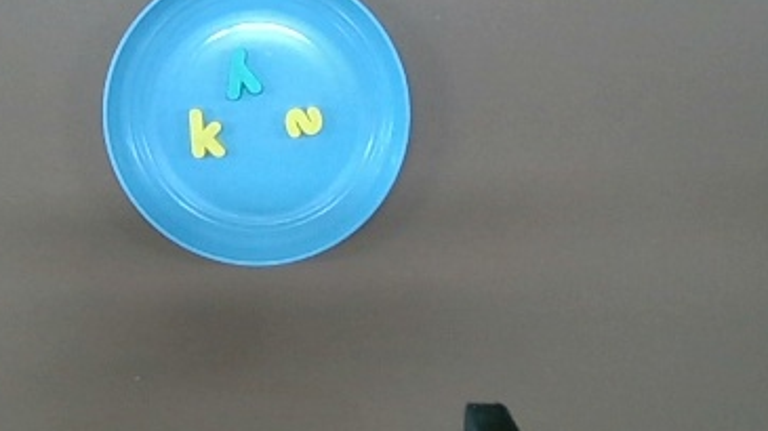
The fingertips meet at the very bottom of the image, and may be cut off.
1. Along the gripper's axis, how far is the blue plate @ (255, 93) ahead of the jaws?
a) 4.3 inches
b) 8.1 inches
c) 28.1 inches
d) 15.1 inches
d)
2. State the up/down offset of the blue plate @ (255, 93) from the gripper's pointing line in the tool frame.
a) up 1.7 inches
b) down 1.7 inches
a)
